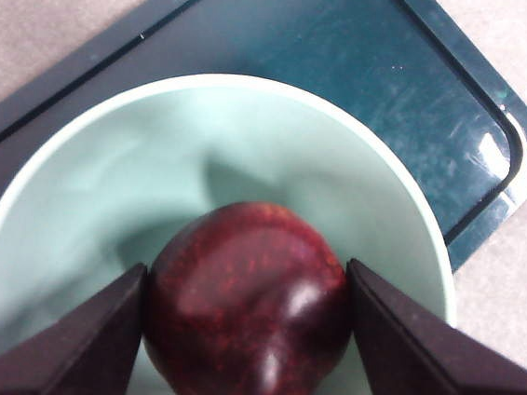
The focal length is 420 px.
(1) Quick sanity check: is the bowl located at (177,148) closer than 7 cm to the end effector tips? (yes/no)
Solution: Yes.
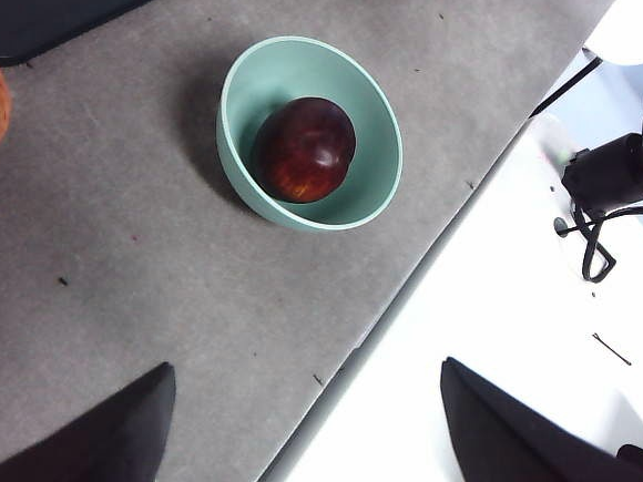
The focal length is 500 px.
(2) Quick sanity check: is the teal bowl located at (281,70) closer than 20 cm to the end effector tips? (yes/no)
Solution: No.
